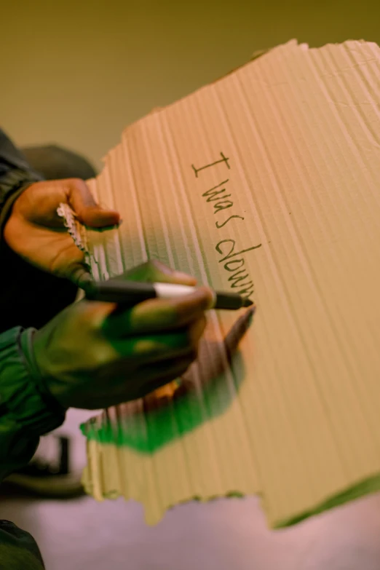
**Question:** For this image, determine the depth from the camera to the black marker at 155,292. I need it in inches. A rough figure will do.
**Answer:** 16 in from the camera.

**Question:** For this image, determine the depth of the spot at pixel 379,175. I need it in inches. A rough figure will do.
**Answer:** 17 in from the camera.

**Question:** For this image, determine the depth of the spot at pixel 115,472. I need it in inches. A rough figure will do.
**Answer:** 16 in from the camera.

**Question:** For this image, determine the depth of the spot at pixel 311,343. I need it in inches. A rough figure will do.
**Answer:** 15 in from the camera.

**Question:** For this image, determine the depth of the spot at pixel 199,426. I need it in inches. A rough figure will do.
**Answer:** 16 in from the camera.

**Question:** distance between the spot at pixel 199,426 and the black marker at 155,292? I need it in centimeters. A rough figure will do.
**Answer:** 11 cm or so.

